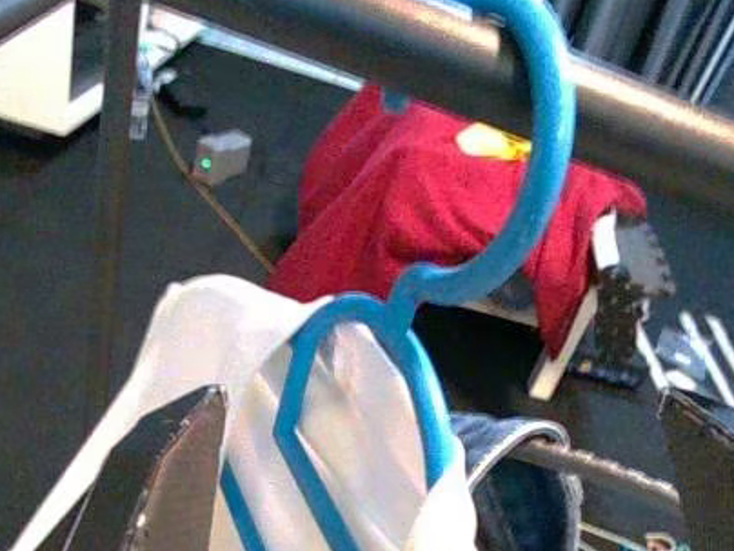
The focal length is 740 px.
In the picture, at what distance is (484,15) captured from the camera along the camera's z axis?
123 millimetres

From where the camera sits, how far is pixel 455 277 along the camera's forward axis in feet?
0.46

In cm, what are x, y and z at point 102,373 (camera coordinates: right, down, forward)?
(-21.8, 8.1, 60.9)

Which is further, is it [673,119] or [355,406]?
[355,406]

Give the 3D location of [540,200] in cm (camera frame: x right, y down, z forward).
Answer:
(2.9, -1.2, 12.2)

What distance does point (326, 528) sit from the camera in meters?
0.18

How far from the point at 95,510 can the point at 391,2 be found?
0.283 feet

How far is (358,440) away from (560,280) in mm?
1066

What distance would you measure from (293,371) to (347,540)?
0.156ft

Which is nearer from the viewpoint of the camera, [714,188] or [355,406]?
[714,188]

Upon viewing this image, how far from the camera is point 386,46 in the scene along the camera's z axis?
4.75 inches

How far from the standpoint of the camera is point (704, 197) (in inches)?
5.17

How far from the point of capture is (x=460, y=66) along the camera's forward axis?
12.1 cm

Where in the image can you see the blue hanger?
(431, 271)

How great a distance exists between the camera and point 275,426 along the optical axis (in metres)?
0.21

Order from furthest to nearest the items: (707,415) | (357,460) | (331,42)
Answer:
(357,460)
(331,42)
(707,415)

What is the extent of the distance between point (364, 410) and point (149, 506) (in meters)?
0.12

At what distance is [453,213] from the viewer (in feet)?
4.05
